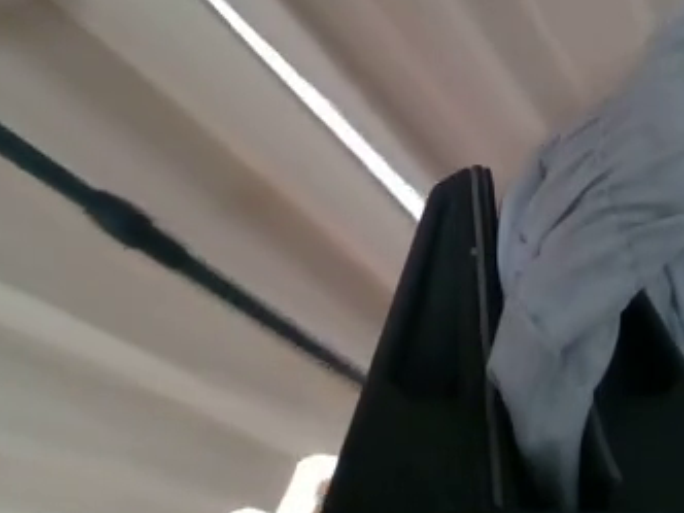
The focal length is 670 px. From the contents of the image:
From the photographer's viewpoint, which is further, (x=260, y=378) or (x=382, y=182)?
(x=260, y=378)

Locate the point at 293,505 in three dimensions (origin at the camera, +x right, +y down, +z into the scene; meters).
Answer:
(-0.090, 0.503, 1.411)

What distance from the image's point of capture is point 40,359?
0.99 m

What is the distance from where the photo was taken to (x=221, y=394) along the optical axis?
3.698 ft

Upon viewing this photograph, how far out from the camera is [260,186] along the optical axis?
847 millimetres

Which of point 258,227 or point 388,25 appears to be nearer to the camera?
point 388,25

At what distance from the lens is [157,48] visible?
0.72 metres

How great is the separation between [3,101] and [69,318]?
0.32 m

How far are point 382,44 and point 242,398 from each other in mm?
646

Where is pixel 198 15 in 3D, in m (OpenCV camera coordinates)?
(-0.142, -0.245, 0.702)

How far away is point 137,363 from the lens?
1.04m

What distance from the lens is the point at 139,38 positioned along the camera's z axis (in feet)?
2.31

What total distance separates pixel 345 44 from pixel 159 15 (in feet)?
0.62

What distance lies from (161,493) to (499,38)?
3.312 feet

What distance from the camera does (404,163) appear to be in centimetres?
86.5

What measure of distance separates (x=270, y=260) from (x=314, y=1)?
14.51 inches

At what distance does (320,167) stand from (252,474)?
69.9 cm

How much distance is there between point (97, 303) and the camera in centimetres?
94.5

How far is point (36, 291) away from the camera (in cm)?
91.5

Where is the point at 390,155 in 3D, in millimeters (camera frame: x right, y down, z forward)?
(64, -129, 852)

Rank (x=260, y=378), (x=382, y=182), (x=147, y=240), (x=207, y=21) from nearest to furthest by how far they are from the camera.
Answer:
(x=147, y=240)
(x=207, y=21)
(x=382, y=182)
(x=260, y=378)

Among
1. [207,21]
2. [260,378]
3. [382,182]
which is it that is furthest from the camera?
[260,378]

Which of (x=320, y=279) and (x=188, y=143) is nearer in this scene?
(x=188, y=143)
